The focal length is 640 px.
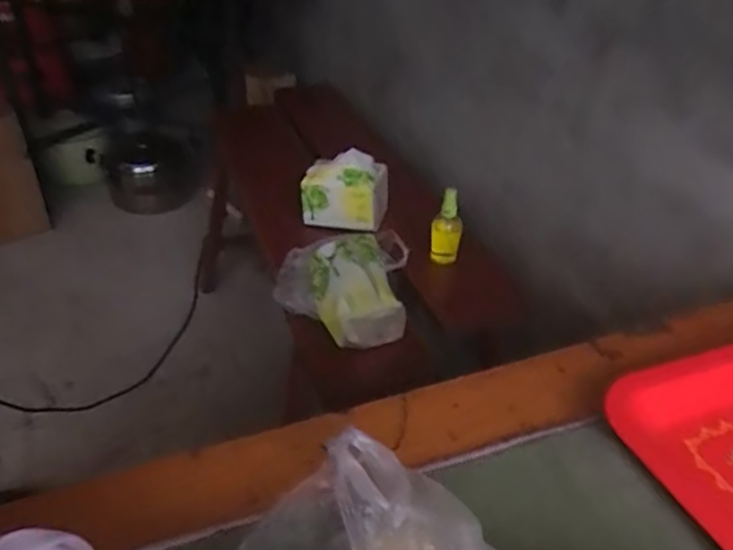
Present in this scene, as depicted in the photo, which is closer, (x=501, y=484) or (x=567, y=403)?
(x=501, y=484)

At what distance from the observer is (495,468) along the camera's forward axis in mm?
420

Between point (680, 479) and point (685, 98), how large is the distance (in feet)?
1.89

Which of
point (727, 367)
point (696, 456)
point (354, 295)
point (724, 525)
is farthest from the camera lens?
point (354, 295)

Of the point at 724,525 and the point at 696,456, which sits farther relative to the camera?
the point at 696,456

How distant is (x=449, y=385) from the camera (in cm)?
49.7

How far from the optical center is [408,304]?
1.00 meters

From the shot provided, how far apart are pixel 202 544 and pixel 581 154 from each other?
91.2 cm

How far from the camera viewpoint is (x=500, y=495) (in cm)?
39.8

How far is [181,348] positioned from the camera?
1.45 meters

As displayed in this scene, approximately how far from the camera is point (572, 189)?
1129 mm

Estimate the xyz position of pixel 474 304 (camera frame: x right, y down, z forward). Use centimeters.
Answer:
(16.3, 4.4, 96.6)

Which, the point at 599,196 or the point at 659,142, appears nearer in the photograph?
the point at 659,142

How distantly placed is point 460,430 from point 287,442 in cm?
12.8

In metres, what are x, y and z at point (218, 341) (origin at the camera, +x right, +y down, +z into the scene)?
(-0.431, 0.194, 1.855)

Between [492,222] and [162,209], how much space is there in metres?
1.18

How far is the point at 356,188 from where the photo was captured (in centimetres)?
105.6

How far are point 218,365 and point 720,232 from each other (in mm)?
1006

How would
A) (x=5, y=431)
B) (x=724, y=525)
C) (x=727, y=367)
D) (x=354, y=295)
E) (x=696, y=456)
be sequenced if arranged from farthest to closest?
(x=5, y=431), (x=354, y=295), (x=727, y=367), (x=696, y=456), (x=724, y=525)

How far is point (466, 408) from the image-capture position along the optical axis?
1.580 ft

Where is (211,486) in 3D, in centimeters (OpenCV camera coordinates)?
(-10.1, 13.7, 41.4)

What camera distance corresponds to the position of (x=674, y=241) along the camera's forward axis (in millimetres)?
884

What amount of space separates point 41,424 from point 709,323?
134.1 centimetres
